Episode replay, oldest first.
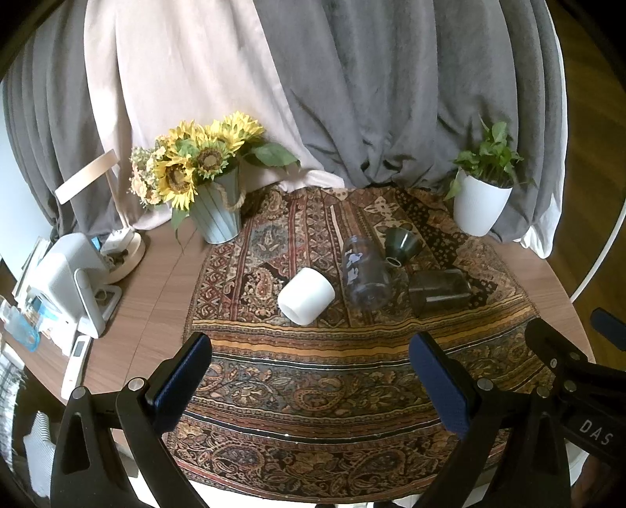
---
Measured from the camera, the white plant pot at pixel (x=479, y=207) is 40.0 centimetres away.
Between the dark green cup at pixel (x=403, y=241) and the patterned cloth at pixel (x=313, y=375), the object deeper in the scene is the dark green cup.
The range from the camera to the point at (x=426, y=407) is 24.6 centimetres.
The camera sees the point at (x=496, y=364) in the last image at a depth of 25.9 centimetres.
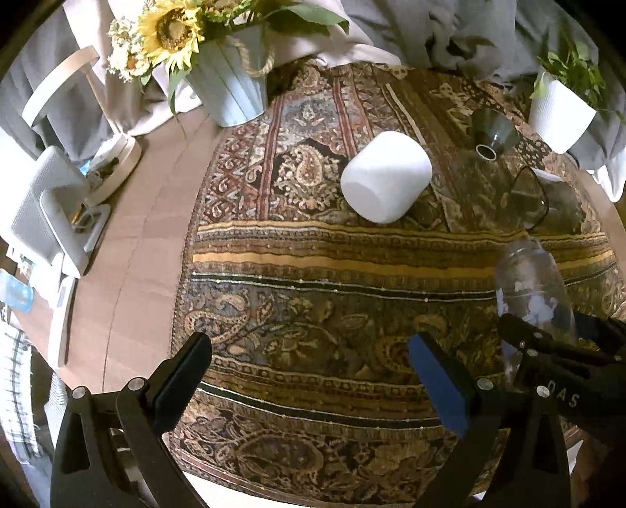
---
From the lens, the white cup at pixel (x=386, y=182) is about 17.7 centimetres away.
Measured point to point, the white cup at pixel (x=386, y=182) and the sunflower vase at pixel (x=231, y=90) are 27.5 centimetres apart.
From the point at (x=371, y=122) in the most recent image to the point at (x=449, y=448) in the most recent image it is 38.5 centimetres.
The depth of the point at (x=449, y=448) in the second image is 12.6 centimetres.
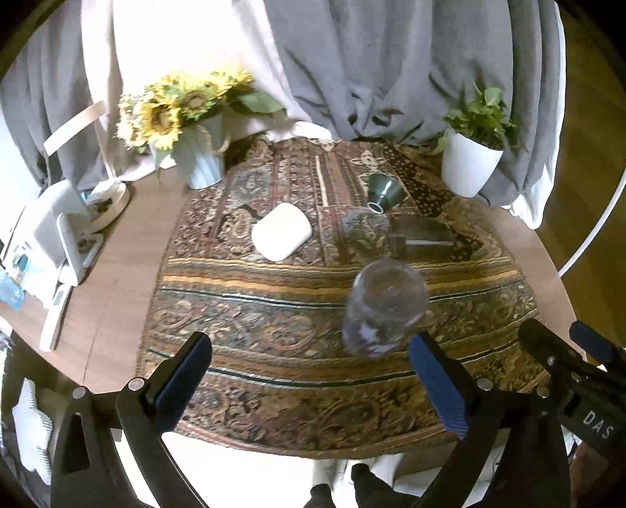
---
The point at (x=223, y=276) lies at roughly 34.4 centimetres from the camera.
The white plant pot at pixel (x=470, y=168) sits 41.0 centimetres from the camera.
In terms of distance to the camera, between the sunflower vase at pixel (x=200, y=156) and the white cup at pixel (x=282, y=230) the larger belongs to the sunflower vase.
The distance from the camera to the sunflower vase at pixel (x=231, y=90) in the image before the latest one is 27.0 centimetres.
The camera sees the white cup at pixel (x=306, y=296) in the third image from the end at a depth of 34.6 centimetres.
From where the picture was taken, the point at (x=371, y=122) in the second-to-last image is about 28.8 centimetres away.
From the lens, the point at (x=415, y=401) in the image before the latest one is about 15.1 centimetres away.
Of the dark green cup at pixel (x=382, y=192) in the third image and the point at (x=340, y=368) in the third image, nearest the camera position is the point at (x=340, y=368) in the third image.
